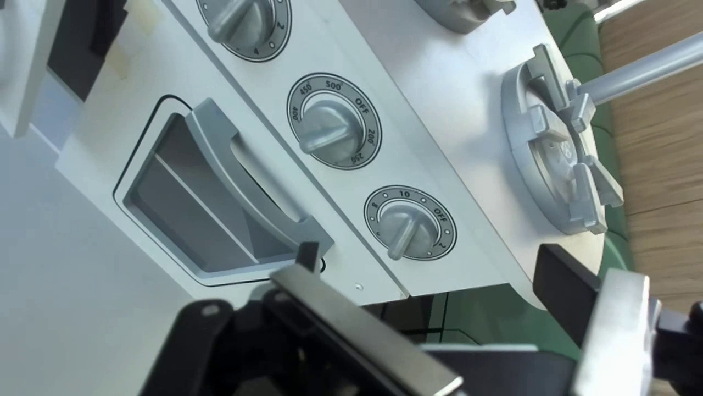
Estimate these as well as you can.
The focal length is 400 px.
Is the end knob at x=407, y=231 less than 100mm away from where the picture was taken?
No.
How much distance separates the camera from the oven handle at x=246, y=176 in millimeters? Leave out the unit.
254
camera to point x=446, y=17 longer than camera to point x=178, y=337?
Yes.
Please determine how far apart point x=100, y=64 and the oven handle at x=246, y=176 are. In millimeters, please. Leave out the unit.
134
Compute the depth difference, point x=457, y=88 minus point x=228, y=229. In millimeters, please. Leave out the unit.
-136
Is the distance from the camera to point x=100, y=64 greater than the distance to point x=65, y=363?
No.
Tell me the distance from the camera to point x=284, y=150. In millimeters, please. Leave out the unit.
249
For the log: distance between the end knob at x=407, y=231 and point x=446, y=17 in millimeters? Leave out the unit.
125
